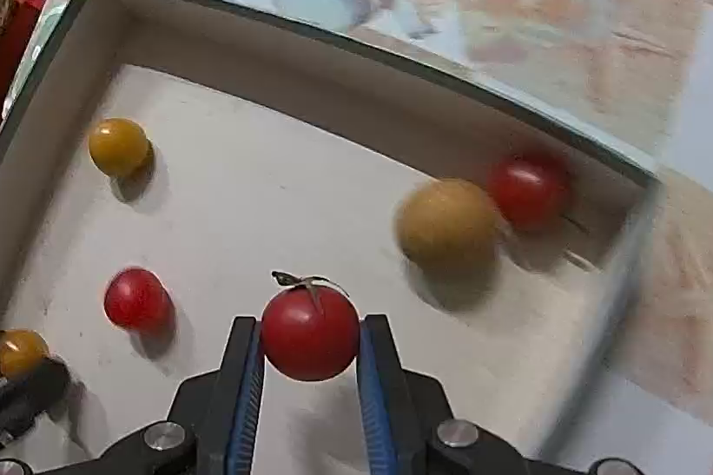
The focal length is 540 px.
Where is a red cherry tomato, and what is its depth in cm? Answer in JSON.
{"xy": [134, 303], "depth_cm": 16.4}
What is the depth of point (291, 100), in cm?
18.1
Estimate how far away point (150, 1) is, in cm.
18.4
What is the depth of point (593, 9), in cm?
15.3
